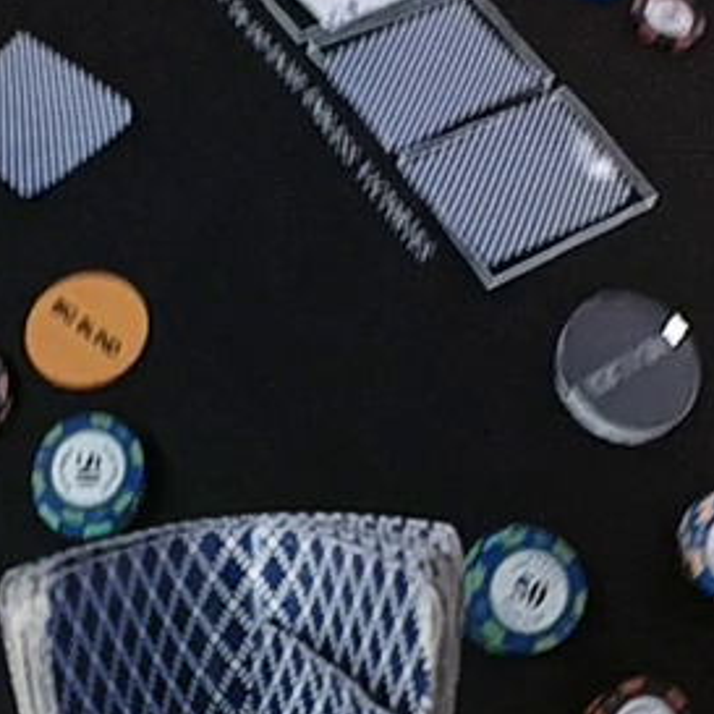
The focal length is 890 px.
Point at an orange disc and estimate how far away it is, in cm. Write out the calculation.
Pixel: (90, 320)
Endpoints: (27, 332), (147, 332)
Size in pixels = 147 - 27 = 120 px
Physical size ≈ 4.8 cm
Distance from the camera = focal length × physical size / size in pixels = 890 × 4.8 / 120 = 35.6 cm
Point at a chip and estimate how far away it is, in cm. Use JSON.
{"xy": [527, 587], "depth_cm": 27.9}
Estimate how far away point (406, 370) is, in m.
0.332
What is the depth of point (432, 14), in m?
0.387
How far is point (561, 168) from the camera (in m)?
0.358
